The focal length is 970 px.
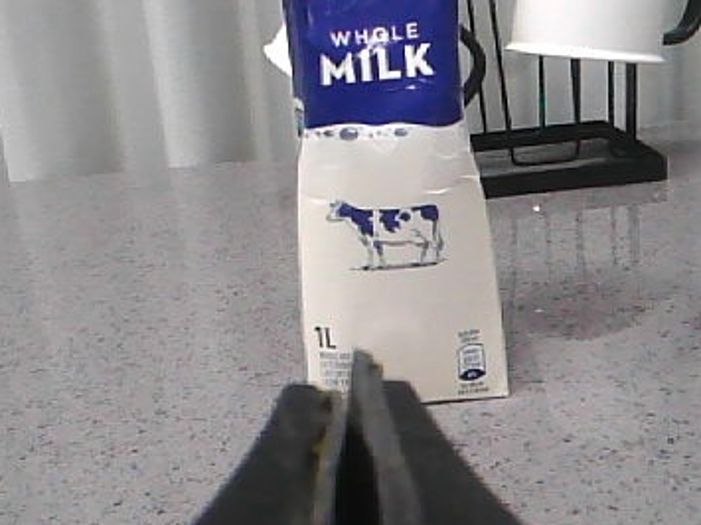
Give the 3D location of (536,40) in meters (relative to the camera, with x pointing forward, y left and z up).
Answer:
(0.570, -0.110, 0.132)

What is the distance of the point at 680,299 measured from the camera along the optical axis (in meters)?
0.44

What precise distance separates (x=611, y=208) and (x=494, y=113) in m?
0.21

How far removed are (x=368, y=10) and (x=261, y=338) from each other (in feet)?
0.60

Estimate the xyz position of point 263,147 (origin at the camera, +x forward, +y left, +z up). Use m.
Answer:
(0.800, 0.072, 0.096)

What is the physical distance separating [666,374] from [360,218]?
13.6 cm

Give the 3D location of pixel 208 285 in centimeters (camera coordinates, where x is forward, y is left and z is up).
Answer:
(51.3, 7.5, -1.2)

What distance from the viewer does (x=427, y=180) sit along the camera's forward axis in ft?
1.06

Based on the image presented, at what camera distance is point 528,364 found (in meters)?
0.39

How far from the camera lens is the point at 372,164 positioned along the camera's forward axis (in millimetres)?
322

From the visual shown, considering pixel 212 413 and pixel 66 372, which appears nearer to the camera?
pixel 212 413

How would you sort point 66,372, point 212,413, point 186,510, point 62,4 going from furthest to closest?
1. point 62,4
2. point 66,372
3. point 212,413
4. point 186,510

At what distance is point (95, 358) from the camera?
43.7cm

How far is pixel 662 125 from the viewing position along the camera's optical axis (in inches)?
30.51

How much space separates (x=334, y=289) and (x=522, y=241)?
8.53 inches

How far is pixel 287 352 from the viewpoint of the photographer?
16.62 inches

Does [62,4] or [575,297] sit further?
[62,4]

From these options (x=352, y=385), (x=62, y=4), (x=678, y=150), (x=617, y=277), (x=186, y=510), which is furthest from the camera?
(x=62, y=4)

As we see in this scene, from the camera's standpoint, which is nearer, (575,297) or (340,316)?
(340,316)

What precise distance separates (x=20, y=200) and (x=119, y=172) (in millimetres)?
91

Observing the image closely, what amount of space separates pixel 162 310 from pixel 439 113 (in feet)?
0.73

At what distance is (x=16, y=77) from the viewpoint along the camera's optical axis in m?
0.76

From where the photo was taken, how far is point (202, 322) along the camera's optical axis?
1.528 feet
